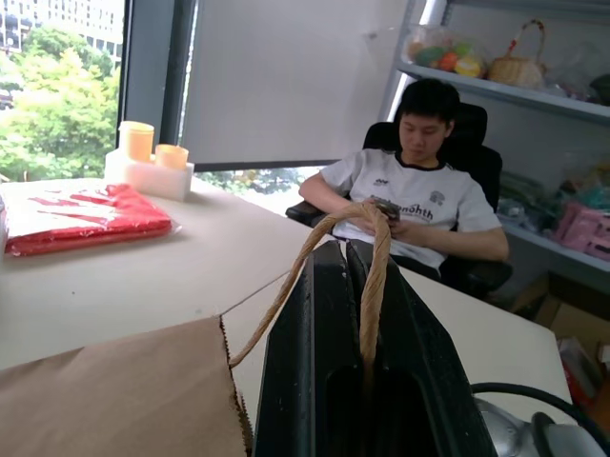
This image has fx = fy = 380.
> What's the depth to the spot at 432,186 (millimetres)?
About 1199 millimetres
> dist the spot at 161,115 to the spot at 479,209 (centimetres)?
About 97.8 centimetres
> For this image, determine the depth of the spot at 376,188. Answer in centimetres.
About 121.8 centimetres
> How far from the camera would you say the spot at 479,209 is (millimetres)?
About 1163 millimetres
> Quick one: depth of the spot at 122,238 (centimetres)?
About 50.9 centimetres
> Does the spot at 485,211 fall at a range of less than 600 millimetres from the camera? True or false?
False
